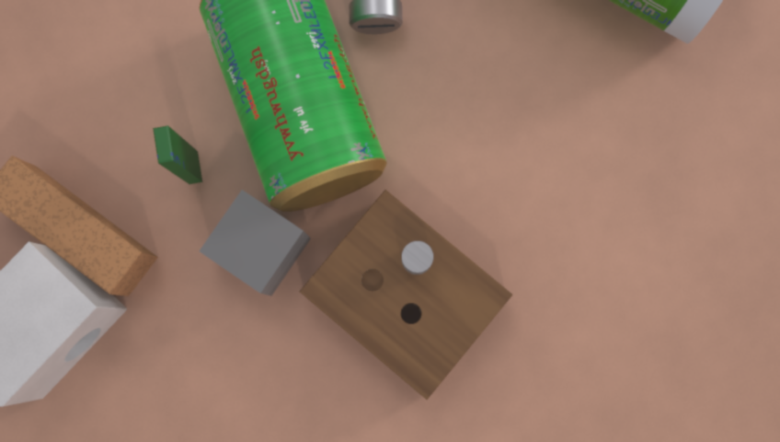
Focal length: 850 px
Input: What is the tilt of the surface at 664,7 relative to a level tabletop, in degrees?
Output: 69
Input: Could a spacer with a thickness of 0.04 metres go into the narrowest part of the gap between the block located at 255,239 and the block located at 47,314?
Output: yep
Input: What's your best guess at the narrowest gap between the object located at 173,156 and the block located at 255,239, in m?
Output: 0.03
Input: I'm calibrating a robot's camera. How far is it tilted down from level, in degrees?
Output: 83
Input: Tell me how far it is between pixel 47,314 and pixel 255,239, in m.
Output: 0.11
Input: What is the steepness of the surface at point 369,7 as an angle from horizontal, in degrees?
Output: 12
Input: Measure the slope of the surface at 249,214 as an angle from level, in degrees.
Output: 0
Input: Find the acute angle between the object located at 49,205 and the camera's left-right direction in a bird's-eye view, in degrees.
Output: 36
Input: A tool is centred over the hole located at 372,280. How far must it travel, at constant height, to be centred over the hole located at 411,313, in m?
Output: 0.03
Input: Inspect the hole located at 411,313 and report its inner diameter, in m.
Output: 0.01
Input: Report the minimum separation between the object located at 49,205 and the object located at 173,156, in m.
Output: 0.04
